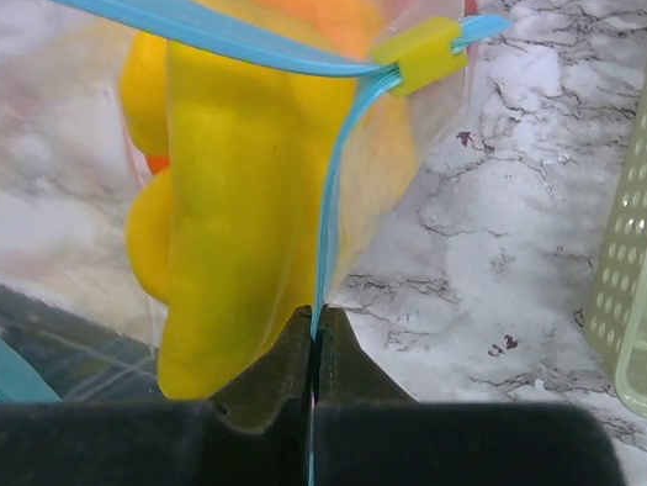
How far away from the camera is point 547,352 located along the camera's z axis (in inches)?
12.06

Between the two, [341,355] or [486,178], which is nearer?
[341,355]

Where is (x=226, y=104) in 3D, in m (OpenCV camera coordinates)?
(-0.025, -0.035, 0.126)

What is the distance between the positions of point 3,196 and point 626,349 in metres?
0.433

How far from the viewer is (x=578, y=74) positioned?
28.9 centimetres

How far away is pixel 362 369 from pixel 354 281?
0.237 m

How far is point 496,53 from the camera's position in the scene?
0.298m

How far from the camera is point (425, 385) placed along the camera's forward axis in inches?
12.82

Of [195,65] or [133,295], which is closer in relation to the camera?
[195,65]

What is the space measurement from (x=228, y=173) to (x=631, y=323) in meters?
0.200

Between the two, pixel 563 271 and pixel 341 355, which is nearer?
pixel 341 355

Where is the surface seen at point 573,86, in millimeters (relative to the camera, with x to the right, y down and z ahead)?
(153, -95, 290)

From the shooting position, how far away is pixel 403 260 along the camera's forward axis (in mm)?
321

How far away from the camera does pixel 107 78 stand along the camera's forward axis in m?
0.355

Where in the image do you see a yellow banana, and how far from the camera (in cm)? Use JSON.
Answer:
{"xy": [236, 180], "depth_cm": 12.9}

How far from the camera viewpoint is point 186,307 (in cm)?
14.0

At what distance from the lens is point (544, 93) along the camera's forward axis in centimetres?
29.4

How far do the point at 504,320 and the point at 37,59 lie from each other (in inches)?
15.05
